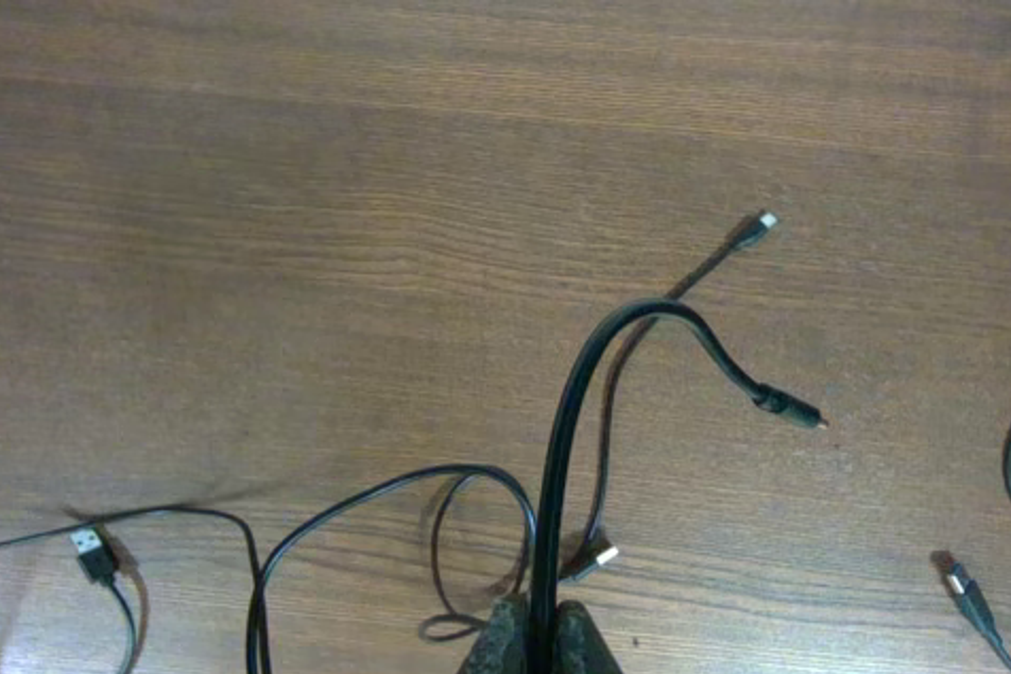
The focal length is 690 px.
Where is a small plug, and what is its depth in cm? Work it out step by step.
Pixel: (98, 564)
Opposite edges: (82, 530), (108, 583)
Apparent size = sqrt((108 - 82)**2 + (583 - 530)**2) = 59 px
Actual size ~ 3.4 cm
Distance from the camera = focal length * actual size / apparent size = 690 * 3.4 / 59 = 39.8 cm
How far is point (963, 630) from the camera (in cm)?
38.8
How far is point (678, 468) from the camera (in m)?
0.392
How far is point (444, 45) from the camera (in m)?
0.407
